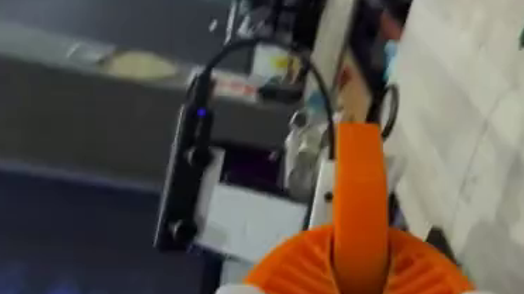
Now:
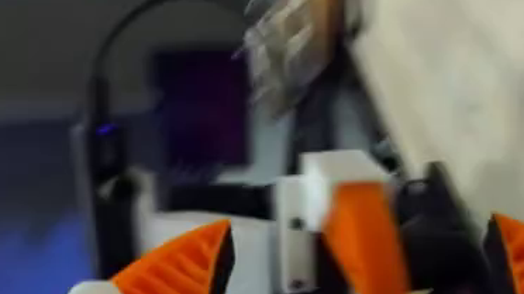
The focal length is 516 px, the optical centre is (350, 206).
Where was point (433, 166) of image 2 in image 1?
[434, 230]
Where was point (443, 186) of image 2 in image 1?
[441, 246]
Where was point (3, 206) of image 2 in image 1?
[13, 260]
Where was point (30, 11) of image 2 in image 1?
[98, 95]
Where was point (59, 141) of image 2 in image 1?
[85, 211]
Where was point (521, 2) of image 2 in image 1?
[518, 98]
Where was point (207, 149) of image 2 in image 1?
hidden
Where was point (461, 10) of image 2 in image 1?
[473, 109]
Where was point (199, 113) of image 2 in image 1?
hidden
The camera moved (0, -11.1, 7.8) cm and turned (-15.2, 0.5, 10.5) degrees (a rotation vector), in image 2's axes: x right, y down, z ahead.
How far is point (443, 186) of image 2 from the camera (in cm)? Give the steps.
Same point in image 1: (441, 246)
Lens distortion: small
Without the rotation = (441, 246) rotated by (15.2, -0.5, -10.5) degrees = (431, 91)
Shift in y = 91 - 186 = -95 px
Pixels from centre = 91 - 206 = -115 px
Depth = (focal length × move down - pixels from centre × move ahead) / shift = (516 × (-11.1) - (-115) × 7.8) / (-95) = (-5727.6 - (-897)) / (-95) = -4830.6 / (-95) = 50.8 cm
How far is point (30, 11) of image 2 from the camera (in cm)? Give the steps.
Same point in image 1: (98, 95)
Lens distortion: small
Without the rotation = (98, 95) rotated by (15.2, -0.5, -10.5) degrees = (40, -5)
Shift in y = -5 - 11 = -16 px
Pixels from centre = -5 - 206 = -211 px
Depth = (focal length × move down - pixels from centre × move ahead) / shift = (516 × (-11.1) - (-211) × 7.8) / (-16) = (-5727.6 - (-1645.8)) / (-16) = -4081.8 / (-16) = 255.1 cm
